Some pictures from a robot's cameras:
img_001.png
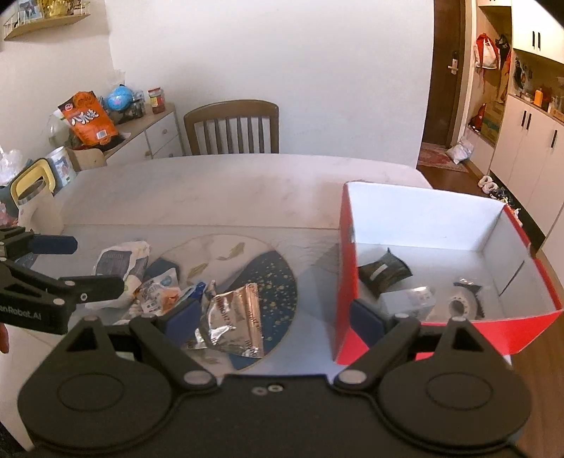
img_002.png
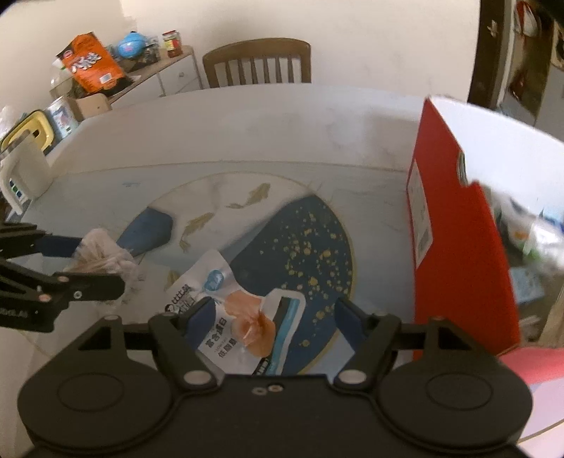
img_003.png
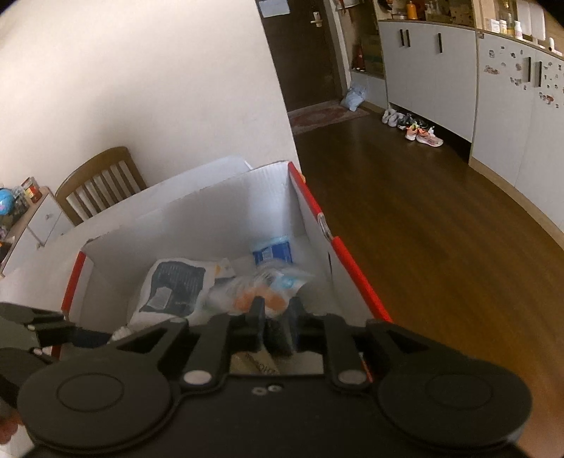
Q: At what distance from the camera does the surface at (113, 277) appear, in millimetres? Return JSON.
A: {"result_mm": 252}
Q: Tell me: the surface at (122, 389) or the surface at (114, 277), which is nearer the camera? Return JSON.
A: {"result": "surface at (122, 389)"}
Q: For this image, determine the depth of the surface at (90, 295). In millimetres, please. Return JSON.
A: {"result_mm": 215}
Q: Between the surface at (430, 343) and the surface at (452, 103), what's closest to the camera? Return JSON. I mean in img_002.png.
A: {"result": "surface at (430, 343)"}
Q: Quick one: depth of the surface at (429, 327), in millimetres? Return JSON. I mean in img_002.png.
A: {"result_mm": 82}
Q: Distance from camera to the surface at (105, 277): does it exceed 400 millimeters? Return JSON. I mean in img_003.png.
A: {"result": false}
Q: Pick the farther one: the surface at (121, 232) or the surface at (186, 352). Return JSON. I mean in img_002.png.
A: {"result": "surface at (121, 232)"}
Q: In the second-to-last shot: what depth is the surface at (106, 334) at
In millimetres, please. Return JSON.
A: {"result_mm": 73}
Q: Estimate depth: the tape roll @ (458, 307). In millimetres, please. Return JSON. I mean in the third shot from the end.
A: {"result_mm": 294}
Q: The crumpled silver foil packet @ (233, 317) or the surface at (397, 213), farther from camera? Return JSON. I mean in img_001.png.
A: {"result": "surface at (397, 213)"}
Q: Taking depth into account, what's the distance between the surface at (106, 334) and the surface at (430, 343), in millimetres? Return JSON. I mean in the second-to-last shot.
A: {"result_mm": 110}
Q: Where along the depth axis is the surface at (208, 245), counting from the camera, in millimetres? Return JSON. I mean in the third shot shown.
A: {"result_mm": 263}
